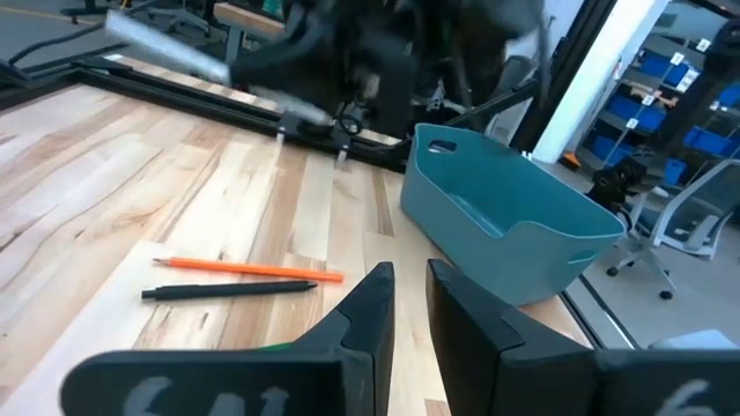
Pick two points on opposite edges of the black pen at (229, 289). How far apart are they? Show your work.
Actual span ≈ 14.5 cm
Edge pixels: (141, 294), (315, 285)
Span in pixels = √((315 - 141)² + (294 - 285)²) = 174 px
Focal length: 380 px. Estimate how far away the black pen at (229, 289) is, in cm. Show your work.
Depth = focal length · actual span / span in pixels = 380 · 14.5 / 174 = 31.7 cm
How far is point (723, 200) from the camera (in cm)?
253.6
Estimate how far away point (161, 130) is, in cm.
53.3
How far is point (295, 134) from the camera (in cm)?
62.8
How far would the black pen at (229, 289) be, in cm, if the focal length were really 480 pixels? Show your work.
Depth = focal length · actual span / span in pixels = 480 · 14.5 / 174 = 40.0 cm
